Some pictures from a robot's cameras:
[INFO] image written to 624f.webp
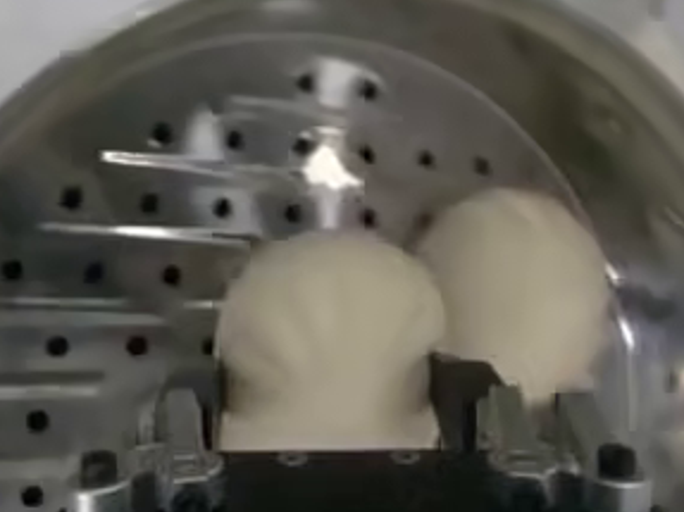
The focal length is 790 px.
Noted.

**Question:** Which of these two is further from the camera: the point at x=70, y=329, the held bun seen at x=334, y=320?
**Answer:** The point at x=70, y=329

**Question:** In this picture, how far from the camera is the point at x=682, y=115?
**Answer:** Approx. 0.249 m

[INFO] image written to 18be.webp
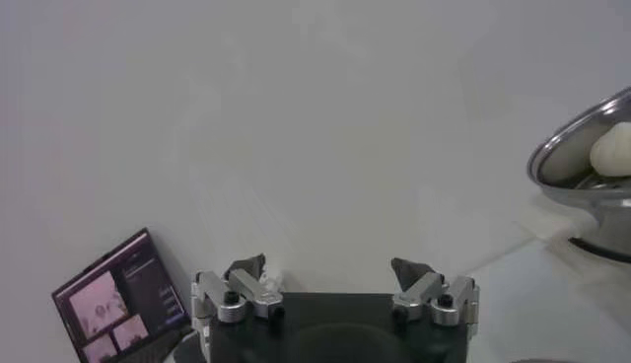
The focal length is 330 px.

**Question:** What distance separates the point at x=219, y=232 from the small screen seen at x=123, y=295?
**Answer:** Approx. 0.302 m

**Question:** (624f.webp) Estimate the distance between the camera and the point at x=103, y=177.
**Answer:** Approx. 0.243 m

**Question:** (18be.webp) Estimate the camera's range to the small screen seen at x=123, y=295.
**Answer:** Approx. 0.794 m

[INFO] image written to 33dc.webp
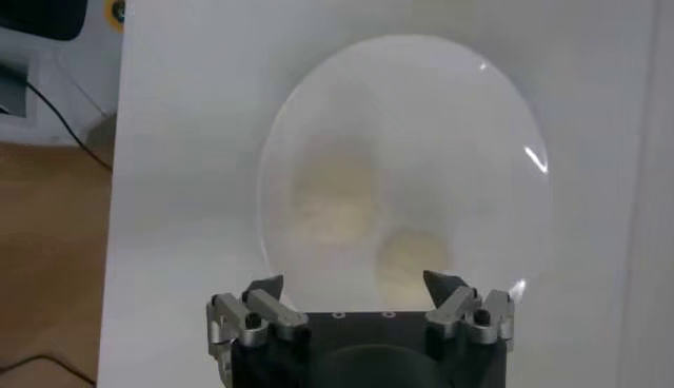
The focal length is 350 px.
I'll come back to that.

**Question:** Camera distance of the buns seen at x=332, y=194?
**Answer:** Approx. 0.336 m

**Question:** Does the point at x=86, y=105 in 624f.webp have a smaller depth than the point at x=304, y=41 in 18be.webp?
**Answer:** Yes

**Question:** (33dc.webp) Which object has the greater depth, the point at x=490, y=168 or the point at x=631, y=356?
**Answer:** The point at x=631, y=356

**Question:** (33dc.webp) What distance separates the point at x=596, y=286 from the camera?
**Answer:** Approx. 0.429 m

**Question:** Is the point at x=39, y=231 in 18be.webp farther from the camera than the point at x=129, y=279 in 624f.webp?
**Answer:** Yes

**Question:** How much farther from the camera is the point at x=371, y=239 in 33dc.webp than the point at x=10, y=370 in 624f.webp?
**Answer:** 0.113 m

